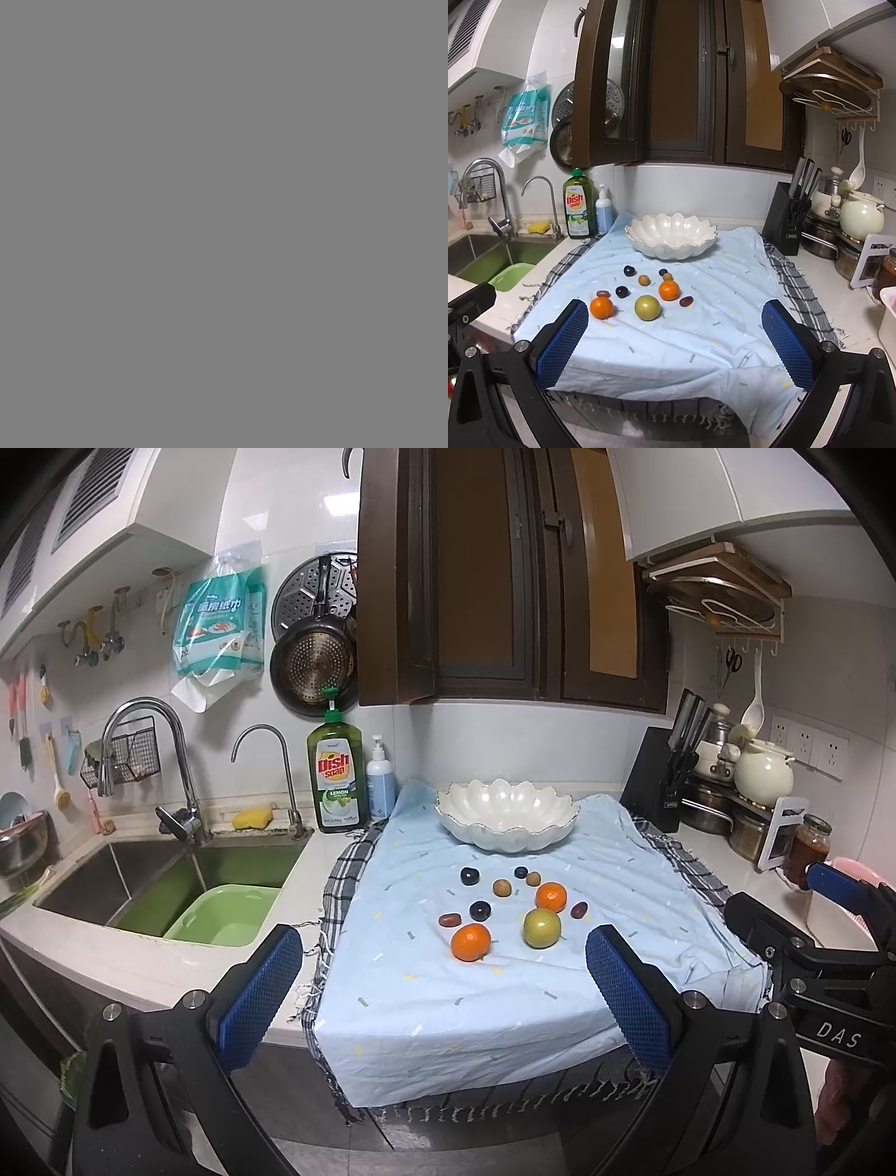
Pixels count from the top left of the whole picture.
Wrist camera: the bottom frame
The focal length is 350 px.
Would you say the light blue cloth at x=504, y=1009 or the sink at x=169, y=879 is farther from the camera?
The sink
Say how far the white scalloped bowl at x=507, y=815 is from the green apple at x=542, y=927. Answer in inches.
16.0 in
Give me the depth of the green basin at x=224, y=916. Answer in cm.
69.6 cm
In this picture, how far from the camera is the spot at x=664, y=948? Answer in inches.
13.9 in
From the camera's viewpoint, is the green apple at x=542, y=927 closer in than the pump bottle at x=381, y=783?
Yes
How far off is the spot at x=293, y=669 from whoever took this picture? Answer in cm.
62.2 cm
